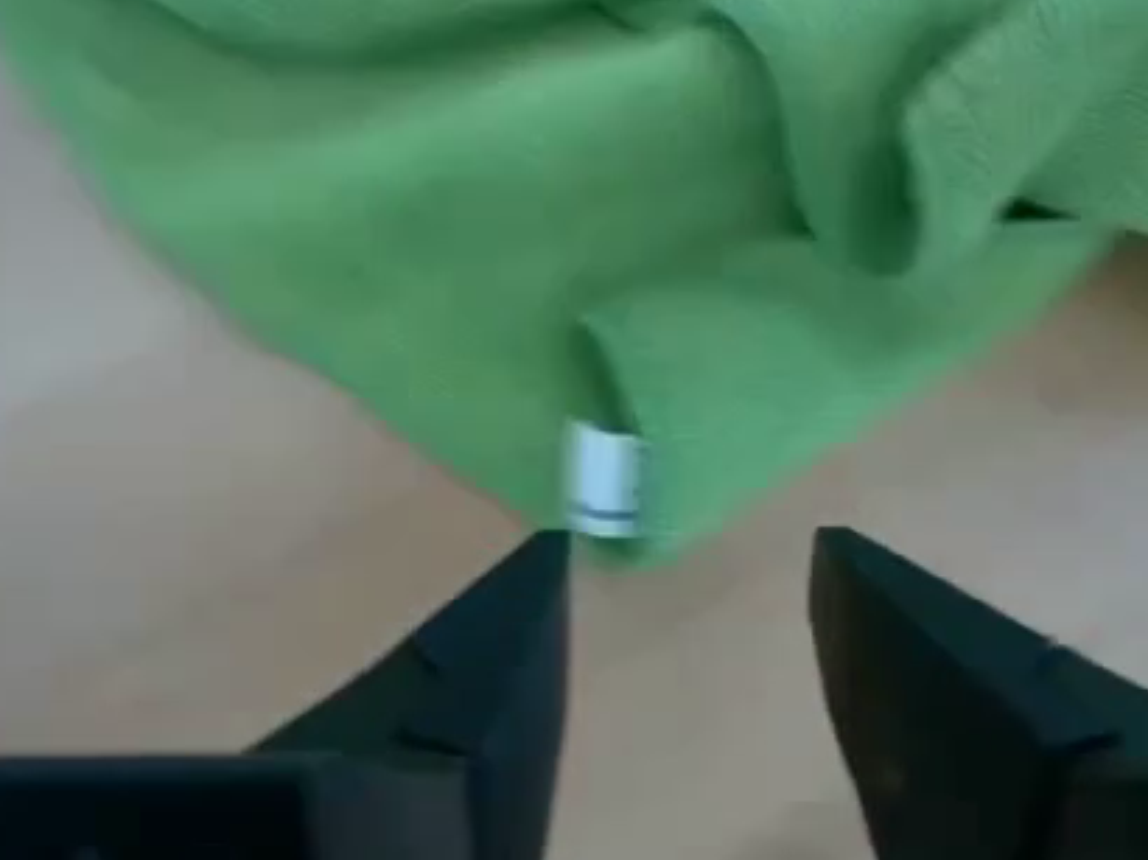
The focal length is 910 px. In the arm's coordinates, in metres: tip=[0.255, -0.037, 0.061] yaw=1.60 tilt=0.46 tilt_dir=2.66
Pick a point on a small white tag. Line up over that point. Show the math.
Small white tag: at (603, 452)
Spot straight below the gripper: (564, 531)
Gap right in the image ≈ 0.003 m
Gap up in the image ≈ 0.016 m
Image right, in the arm's axes = (cos(yaw), sin(yaw)) = (cos(1.60), sin(1.60)) = (-0.029, 1.000)
Image up, in the arm's axes = (-sin(yaw), cos(yaw)) = (-1.000, -0.029)
Move = gap right × image right + gap up × image up = 0.003 × (-0.029, 1.000) + 0.016 × (-1.000, -0.029) = (-0.016, 0.003) m
New position = tip + move = (0.255, -0.037) + (-0.016, 0.003) = (0.239, -0.034) m
Length of the move = √((-0.016)² + 0.003²) = 0.016 m
Already lined up (within 0.02 m)? 0.016 < 0.02, so yes
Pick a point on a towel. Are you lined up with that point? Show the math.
Towel: at (648, 169)
Spot straight below the gripper: (564, 531)
Gap right in the image ≈ 0.011 m
Gap up in the image ≈ 0.067 m
Image right, in the arm's axes = (cos(yaw), sin(yaw)) = (cos(1.60), sin(1.60)) = (-0.029, 1.000)
Image up, in the arm's axes = (-sin(yaw), cos(yaw)) = (-1.000, -0.029)
Move = gap right × image right + gap up × image up = 0.011 × (-0.029, 1.000) + 0.067 × (-1.000, -0.029) = (-0.067, 0.009) m
New position = tip + move = (0.255, -0.037) + (-0.067, 0.009) = (0.188, -0.028) m
Length of the move = √((-0.067)² + 0.009²) = 0.068 m
Lined up (within 0.02 m)? 0.068 ≥ 0.02, so no
